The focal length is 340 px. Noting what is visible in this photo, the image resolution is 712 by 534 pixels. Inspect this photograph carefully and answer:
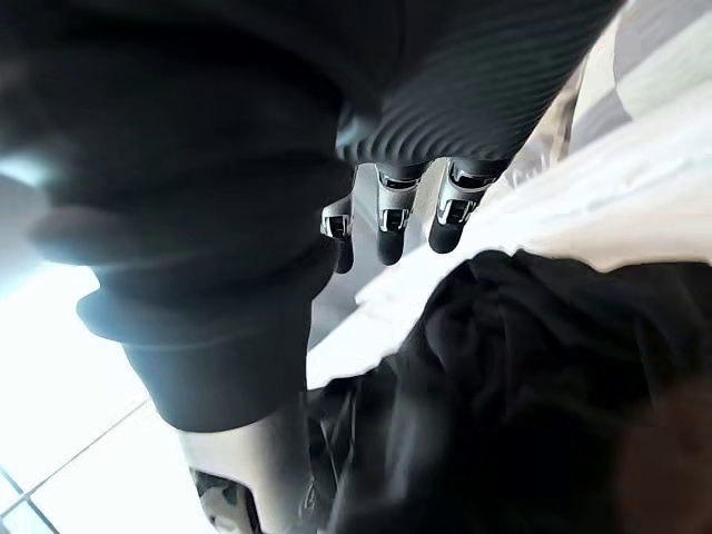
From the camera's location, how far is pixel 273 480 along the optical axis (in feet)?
0.284

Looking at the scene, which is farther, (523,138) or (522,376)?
(522,376)

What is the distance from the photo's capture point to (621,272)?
0.213 meters

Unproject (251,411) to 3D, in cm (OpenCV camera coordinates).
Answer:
(-2.1, 3.0, 7.6)

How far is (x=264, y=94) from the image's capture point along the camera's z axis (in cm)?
4.6

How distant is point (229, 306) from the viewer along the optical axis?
0.203ft

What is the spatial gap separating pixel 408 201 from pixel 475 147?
74 mm

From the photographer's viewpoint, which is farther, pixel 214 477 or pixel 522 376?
pixel 522 376

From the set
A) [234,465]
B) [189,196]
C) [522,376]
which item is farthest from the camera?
[522,376]

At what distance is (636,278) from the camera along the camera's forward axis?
0.669 feet

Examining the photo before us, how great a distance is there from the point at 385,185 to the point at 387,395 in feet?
0.376

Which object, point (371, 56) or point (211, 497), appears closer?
point (371, 56)

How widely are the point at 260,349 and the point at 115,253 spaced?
3.1 centimetres

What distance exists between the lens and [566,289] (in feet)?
0.672

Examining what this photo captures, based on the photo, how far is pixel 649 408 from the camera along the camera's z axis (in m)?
0.154

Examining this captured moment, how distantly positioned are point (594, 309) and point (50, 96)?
236 mm

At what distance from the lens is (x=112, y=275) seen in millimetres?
57

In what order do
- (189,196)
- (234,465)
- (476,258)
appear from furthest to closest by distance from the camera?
(476,258), (234,465), (189,196)

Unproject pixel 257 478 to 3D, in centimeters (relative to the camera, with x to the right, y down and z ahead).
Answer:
(-2.2, 5.0, 8.5)

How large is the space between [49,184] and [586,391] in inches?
8.23

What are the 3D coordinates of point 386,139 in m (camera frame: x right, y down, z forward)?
(0.010, -0.035, 0.085)

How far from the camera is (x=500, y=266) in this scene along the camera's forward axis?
23.7 cm

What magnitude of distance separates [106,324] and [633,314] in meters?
0.238
